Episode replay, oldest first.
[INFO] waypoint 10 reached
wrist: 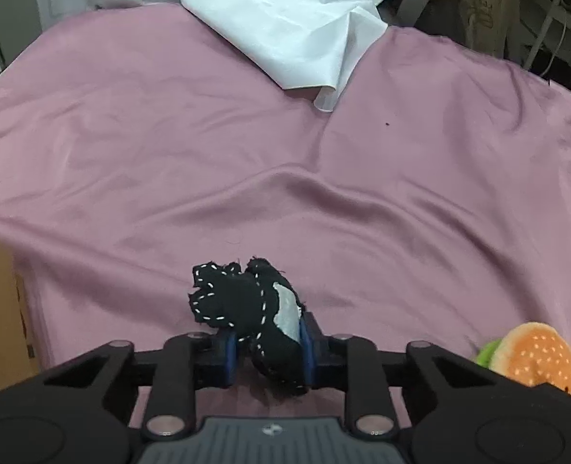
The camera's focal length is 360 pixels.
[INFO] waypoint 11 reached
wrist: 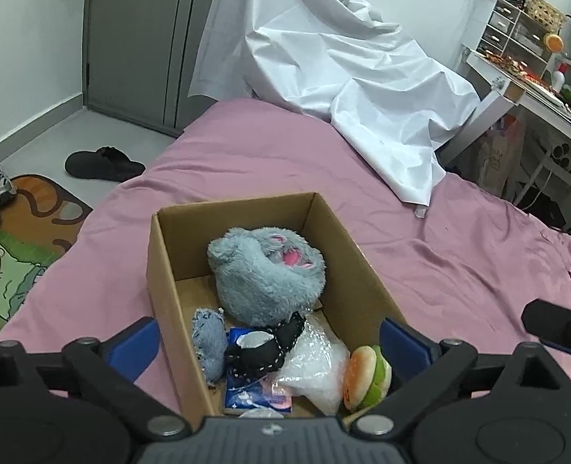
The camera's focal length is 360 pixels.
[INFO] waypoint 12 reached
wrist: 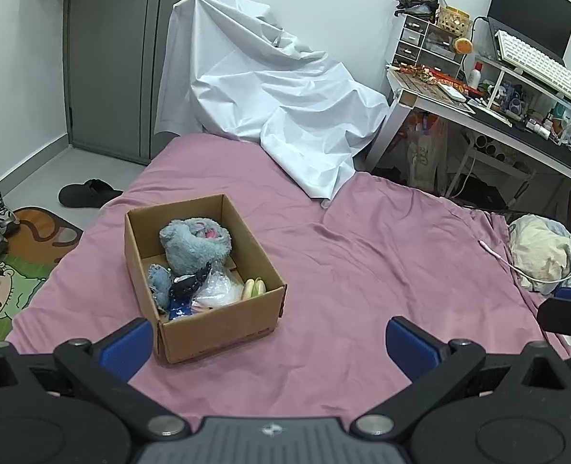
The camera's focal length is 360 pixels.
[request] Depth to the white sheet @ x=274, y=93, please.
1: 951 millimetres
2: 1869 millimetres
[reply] 1
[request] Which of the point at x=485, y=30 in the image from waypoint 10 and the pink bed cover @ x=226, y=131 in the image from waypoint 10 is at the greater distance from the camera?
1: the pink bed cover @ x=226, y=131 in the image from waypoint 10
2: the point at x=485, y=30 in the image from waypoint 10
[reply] 2
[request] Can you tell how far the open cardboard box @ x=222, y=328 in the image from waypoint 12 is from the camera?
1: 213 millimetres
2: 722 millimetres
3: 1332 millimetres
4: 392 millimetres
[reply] 4
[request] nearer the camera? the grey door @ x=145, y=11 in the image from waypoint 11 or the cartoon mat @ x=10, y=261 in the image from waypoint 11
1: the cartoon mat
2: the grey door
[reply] 1
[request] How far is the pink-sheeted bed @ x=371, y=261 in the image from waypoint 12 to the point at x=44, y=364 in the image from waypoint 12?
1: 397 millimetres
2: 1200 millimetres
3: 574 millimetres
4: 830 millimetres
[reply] 3
